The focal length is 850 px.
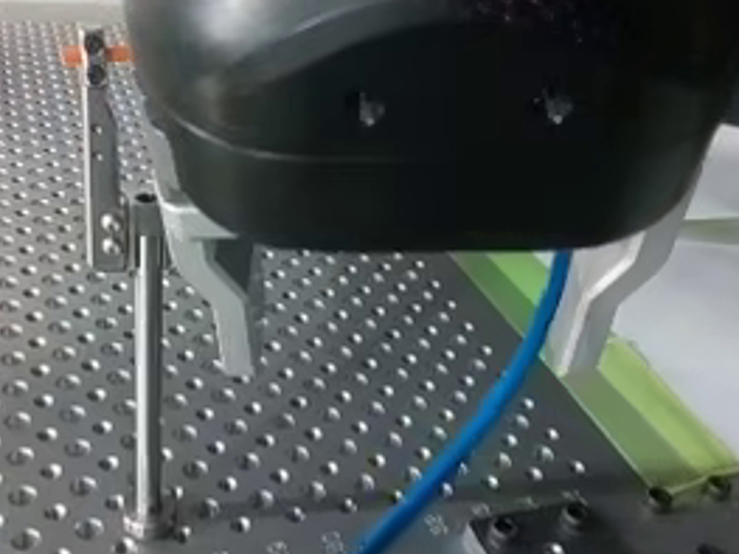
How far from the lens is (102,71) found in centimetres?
20.5

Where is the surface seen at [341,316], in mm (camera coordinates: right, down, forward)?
(-14, 19, 419)

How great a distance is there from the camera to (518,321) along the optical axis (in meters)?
0.43

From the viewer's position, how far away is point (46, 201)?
474 millimetres

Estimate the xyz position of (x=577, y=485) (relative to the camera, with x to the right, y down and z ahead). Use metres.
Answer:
(0.082, 0.082, 0.336)

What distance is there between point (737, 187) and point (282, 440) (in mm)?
462

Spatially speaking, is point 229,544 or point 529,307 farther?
point 529,307

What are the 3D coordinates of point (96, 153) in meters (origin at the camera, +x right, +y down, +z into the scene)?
(-0.068, -0.031, 0.213)

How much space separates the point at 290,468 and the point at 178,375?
71 millimetres

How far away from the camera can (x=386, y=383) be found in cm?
37.5

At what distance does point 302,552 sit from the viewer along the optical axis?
0.29 metres

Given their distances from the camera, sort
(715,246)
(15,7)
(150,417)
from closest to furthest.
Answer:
1. (150,417)
2. (715,246)
3. (15,7)

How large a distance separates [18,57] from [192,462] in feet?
1.52

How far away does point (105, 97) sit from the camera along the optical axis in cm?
20.8

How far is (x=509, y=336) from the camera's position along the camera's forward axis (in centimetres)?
42.1

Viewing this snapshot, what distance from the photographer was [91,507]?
29.1 centimetres

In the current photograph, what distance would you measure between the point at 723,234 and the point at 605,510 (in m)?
0.30

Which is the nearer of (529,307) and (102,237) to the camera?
(102,237)

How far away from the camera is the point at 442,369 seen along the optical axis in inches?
15.44

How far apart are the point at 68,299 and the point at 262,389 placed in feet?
0.35

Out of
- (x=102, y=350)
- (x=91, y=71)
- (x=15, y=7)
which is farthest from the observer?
(x=15, y=7)

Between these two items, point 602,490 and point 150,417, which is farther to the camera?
point 602,490

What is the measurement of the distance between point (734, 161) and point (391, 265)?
1.256ft
